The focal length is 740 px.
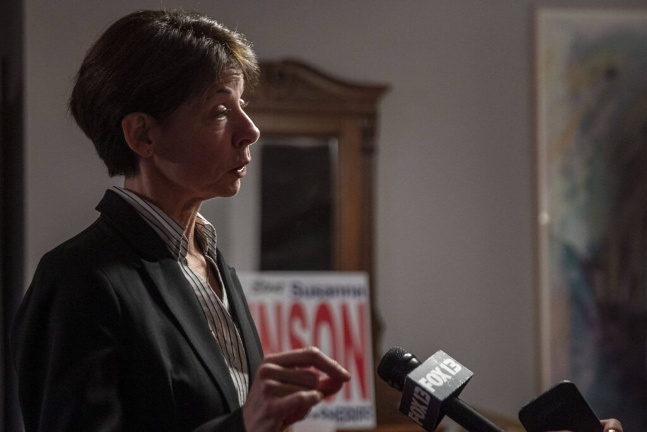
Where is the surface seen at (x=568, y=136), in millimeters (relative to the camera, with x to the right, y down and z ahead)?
(1089, -351, 3295)

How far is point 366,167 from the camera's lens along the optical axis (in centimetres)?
314

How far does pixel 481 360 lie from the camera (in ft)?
10.7

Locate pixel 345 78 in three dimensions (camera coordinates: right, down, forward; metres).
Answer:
(0.09, -0.59, 3.16)

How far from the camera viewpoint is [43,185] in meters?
2.92

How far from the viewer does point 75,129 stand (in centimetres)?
293

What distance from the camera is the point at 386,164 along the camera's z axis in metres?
3.21

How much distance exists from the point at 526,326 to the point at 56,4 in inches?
94.7

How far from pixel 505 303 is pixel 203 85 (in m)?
2.49

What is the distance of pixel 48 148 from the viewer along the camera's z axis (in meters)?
2.92

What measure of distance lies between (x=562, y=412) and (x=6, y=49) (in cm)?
261

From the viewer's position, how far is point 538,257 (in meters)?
3.27

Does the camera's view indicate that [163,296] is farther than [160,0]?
No

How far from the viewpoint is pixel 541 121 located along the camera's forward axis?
10.7 ft

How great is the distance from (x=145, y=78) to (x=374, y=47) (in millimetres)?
2297

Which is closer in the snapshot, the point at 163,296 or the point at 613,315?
the point at 163,296

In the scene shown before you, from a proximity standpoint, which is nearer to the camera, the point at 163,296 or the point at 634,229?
the point at 163,296

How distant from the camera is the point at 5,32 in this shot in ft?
9.46

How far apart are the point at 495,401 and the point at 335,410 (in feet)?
2.83

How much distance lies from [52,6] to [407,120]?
153 centimetres

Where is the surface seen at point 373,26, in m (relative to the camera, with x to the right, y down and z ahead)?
(0.21, -0.82, 3.21)
